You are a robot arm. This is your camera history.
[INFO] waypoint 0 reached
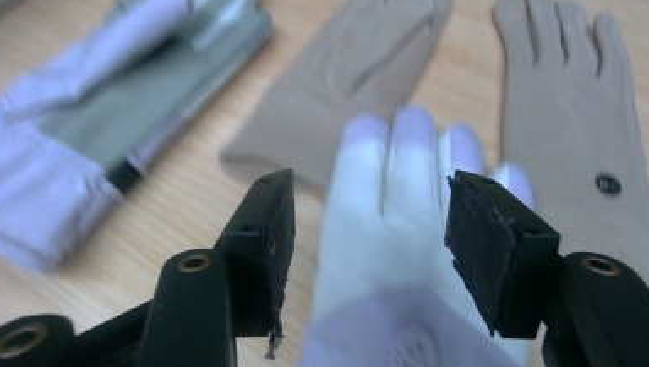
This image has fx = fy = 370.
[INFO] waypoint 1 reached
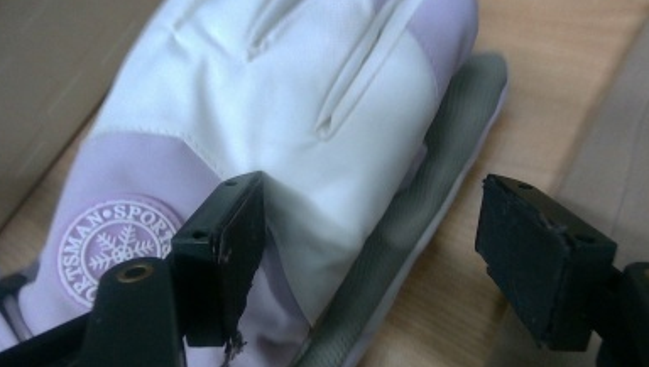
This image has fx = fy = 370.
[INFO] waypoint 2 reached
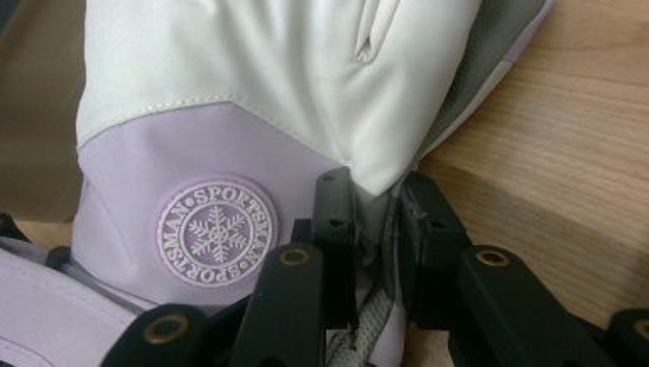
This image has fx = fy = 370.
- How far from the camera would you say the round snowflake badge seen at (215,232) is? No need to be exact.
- Approx. 10 cm
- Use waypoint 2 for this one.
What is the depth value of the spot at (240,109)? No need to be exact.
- Approx. 9 cm
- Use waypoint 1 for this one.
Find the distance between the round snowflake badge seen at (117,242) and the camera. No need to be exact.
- Approx. 9 cm
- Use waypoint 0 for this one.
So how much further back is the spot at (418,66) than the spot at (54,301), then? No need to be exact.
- Approx. 7 cm
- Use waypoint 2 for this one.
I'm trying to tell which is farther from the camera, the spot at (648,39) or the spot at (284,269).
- The spot at (648,39)
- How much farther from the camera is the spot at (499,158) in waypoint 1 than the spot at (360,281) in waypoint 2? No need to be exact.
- 4 cm
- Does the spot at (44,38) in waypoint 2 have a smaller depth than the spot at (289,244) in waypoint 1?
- No
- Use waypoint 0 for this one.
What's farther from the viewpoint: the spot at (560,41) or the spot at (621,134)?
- The spot at (560,41)
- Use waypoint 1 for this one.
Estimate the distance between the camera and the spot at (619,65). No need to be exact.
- Approx. 13 cm
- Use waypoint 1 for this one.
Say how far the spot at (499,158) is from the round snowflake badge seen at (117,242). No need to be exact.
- Approx. 13 cm
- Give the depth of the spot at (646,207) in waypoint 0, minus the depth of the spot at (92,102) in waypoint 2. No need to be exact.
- 11 cm
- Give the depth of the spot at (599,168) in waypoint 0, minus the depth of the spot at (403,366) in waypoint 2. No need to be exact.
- 11 cm
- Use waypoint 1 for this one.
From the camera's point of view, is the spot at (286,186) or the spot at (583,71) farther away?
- The spot at (583,71)
